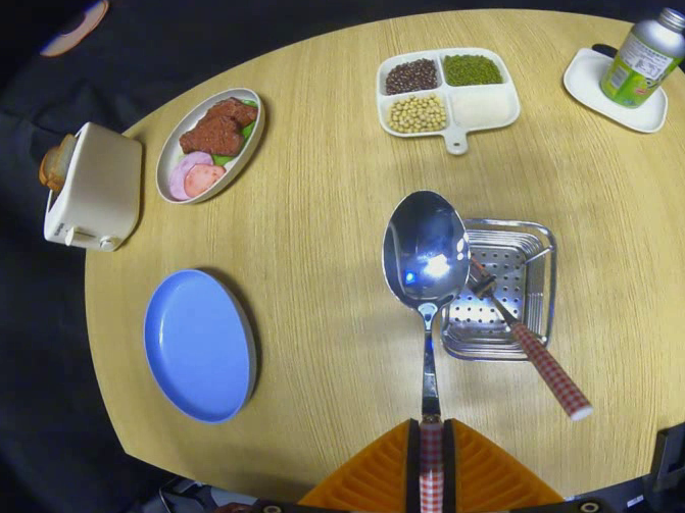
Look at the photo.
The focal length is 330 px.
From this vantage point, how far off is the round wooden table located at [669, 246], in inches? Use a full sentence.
The distance between the lens and the round wooden table located at [669, 246] is 8.1 inches.
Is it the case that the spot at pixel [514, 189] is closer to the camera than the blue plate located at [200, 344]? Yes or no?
yes
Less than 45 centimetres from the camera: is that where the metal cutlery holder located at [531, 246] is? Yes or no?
yes
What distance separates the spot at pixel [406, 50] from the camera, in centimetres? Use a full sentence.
Looking through the camera, the spot at pixel [406, 50] is about 36.5 centimetres away.
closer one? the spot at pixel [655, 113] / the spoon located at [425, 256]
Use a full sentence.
Between the spot at pixel [655, 113] and the spoon located at [425, 256], the one closer to the camera is the spoon located at [425, 256].
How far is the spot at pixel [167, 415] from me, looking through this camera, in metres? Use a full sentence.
The distance between the lens and the spot at pixel [167, 415] is 0.406 metres.
